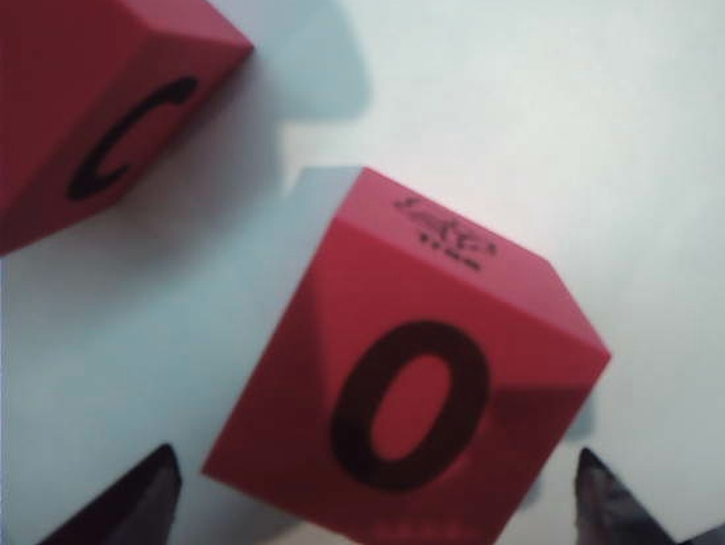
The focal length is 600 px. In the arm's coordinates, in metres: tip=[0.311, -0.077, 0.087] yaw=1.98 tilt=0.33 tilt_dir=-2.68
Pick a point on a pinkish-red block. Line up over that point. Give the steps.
Pinkish-red block: at (410, 374)
Going straight down, the gripper lands at: (377, 453)
Offset right in the picture ≈ 0.005 m
Offset up in the picture ≈ 0.014 m
Picture right, in the arm's axes = (cos(yaw), sin(yaw)) = (cos(1.98), sin(1.98)) = (-0.398, 0.917)
Picture up, in the arm's axes = (-sin(yaw), cos(yaw)) = (-0.917, -0.398)
Move = offset right × picture right + offset up × picture up = 0.005 × (-0.398, 0.917) + 0.014 × (-0.917, -0.398) = (-0.015, -0.001) m
Target = tip + move = (0.311, -0.077) + (-0.015, -0.001) = (0.296, -0.078) m
Distance to move = √((-0.015)² + (-0.001)²) = 0.015 m
Lined up before the move (within 0.02 m)? 0.015 < 0.02, so yes
